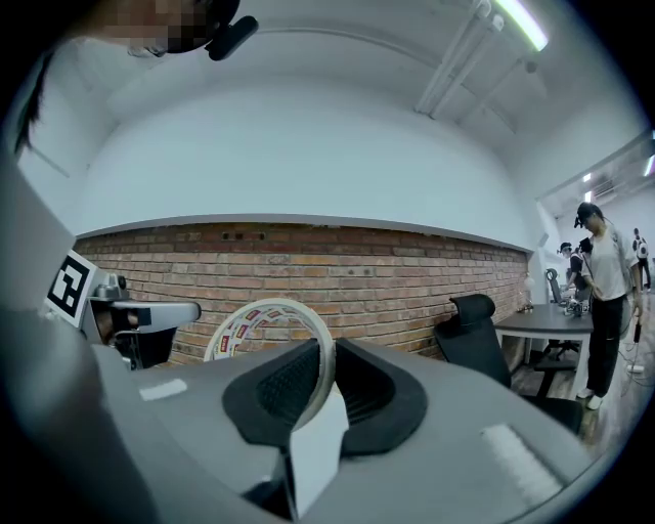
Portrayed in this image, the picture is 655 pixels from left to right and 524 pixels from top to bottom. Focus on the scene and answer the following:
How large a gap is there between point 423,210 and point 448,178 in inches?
19.23

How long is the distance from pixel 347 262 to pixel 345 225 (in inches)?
7.33

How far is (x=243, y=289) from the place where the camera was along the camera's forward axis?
2.233ft

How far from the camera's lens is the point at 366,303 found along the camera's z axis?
0.752 m

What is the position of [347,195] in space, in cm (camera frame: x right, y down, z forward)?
(9.5, -31.6, 69.8)

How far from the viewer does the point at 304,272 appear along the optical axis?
2.424 feet

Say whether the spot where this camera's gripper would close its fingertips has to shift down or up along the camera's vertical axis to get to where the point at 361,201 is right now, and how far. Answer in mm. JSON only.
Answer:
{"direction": "up", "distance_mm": 347}

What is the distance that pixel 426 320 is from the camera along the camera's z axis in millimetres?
779

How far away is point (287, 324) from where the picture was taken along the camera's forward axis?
679mm

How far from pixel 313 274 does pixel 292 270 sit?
0.346 feet

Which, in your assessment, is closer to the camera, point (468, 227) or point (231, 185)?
point (231, 185)

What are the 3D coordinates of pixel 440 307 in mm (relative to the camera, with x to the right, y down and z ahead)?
(696, 278, 810)

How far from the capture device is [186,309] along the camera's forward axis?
14.2 cm

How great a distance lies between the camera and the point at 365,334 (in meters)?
0.720

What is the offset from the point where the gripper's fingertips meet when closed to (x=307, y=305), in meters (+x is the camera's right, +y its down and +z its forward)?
(-0.086, 0.150, 0.604)

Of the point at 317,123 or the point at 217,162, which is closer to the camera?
the point at 217,162

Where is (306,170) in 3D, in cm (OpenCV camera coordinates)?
(-10.4, -45.8, 70.1)

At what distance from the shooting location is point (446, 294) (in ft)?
2.738

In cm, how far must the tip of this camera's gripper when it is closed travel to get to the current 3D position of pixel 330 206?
64.4

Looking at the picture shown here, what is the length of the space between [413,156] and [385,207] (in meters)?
0.564

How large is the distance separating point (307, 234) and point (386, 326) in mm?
627

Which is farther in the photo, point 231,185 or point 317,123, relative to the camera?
point 317,123

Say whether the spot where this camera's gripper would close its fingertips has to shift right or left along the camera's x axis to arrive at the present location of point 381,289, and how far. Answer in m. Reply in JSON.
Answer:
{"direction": "right", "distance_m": 0.287}

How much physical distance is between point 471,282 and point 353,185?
108.1cm

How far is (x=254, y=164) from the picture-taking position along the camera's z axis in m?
0.675
